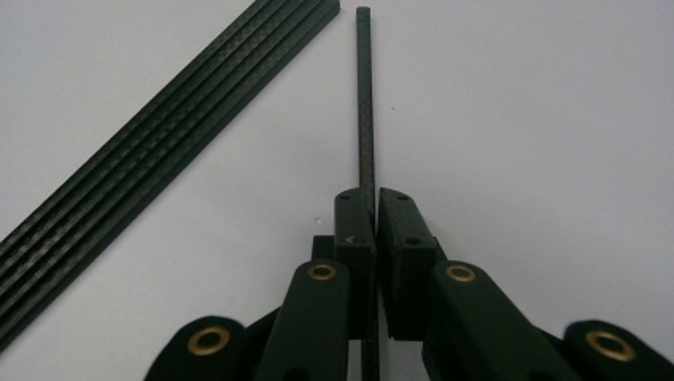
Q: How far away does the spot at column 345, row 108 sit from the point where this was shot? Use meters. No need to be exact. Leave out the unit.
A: 0.14
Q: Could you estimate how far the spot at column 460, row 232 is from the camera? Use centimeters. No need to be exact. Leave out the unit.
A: 12
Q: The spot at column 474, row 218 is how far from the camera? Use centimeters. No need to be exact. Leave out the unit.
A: 12
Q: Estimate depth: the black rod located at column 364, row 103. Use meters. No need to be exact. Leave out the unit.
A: 0.13
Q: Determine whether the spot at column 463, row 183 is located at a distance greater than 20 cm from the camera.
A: Nope
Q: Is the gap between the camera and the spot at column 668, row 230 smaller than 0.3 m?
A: Yep
